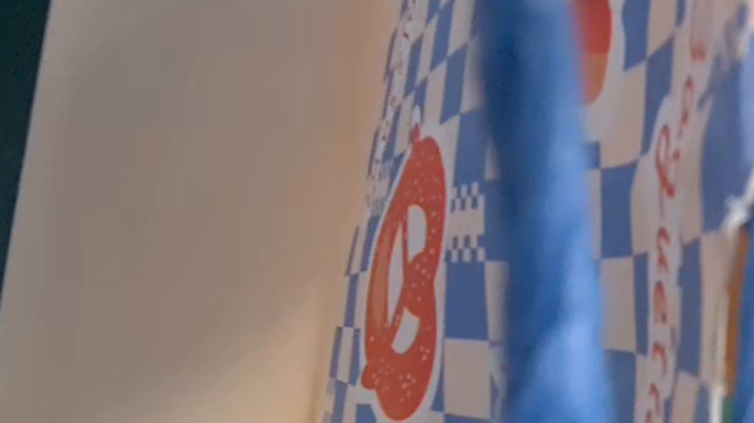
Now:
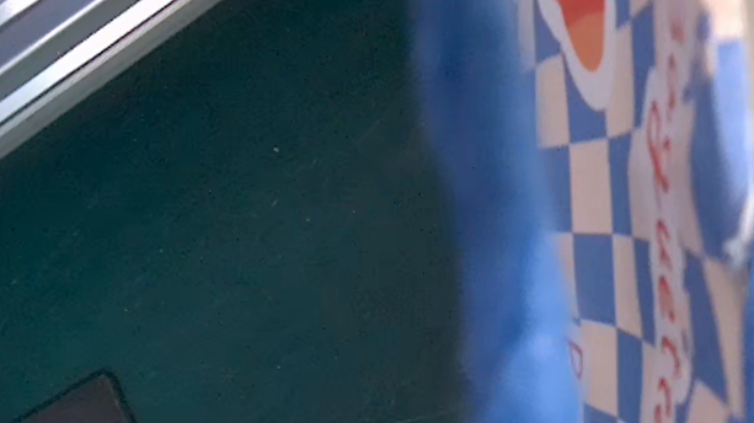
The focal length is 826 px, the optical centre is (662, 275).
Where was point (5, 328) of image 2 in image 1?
out of view
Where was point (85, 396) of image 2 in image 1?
out of view
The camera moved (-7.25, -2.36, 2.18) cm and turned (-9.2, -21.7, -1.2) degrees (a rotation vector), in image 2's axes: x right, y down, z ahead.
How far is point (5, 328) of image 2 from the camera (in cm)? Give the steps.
In image 1: out of view, so can't triangulate
Estimated depth ≈ 33.1 cm
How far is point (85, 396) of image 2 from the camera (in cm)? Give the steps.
In image 1: out of view, so can't triangulate
Estimated depth ≈ 32.4 cm
